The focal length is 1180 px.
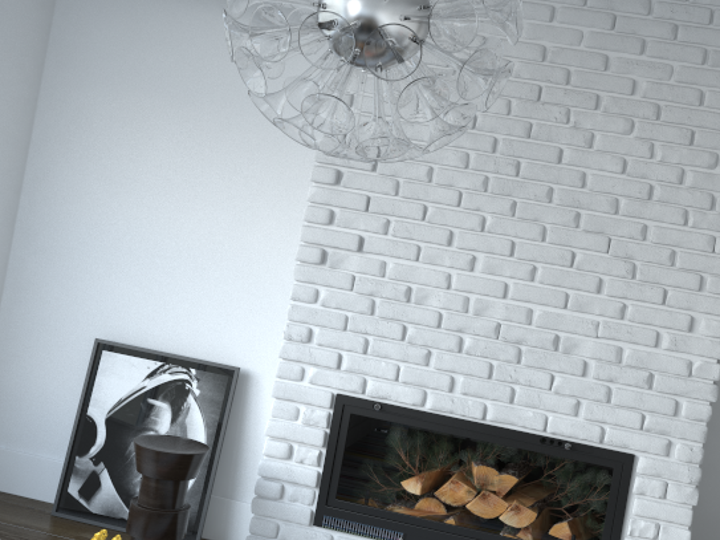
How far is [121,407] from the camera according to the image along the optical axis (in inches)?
212

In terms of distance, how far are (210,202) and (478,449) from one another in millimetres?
1723

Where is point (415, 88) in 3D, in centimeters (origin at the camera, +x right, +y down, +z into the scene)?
(10, -32, 203)

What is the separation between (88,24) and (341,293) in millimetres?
1920

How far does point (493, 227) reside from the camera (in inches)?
174

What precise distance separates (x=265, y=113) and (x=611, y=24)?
2467 millimetres

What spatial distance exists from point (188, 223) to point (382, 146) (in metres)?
3.35

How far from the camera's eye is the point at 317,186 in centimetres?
461

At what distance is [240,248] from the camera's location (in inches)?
209

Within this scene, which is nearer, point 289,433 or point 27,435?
point 289,433

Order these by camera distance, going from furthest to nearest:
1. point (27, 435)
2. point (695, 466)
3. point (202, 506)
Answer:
point (27, 435), point (202, 506), point (695, 466)

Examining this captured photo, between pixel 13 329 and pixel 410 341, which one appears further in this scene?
pixel 13 329

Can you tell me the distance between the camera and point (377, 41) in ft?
6.35

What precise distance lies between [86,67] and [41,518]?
2006 millimetres

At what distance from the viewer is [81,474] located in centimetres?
538

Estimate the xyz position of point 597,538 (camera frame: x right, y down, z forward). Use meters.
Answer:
(0.88, 0.99, 4.37)

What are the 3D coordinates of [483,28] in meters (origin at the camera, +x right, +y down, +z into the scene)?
(0.47, -0.92, 4.43)

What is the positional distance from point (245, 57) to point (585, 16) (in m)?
2.53

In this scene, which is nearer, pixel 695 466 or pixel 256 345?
pixel 695 466

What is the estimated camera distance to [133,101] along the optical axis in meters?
5.44

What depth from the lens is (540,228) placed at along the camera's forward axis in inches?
173

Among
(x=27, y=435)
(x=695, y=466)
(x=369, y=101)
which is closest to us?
(x=695, y=466)

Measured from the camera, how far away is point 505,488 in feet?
14.6
